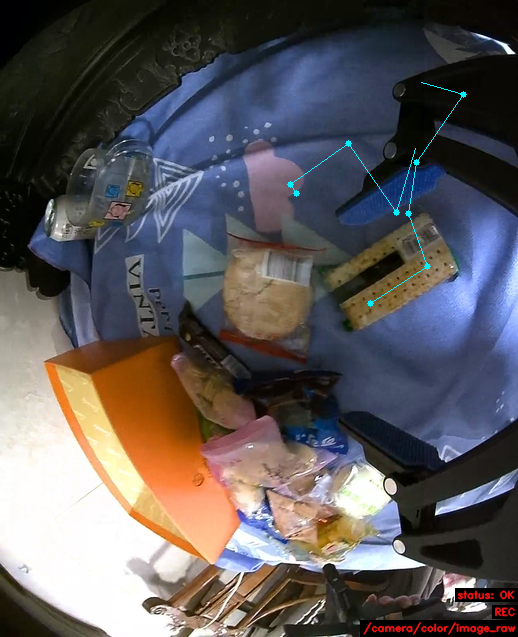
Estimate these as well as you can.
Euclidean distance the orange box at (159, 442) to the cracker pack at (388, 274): 24.9 cm
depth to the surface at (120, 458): 32.8 cm
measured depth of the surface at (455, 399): 15.8 cm
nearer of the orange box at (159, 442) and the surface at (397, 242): the surface at (397, 242)
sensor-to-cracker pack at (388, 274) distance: 14.8 cm
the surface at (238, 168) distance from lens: 18.5 cm
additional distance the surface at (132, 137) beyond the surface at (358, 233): 3.5 cm
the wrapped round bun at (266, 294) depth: 18.2 cm
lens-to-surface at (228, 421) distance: 18.4 cm
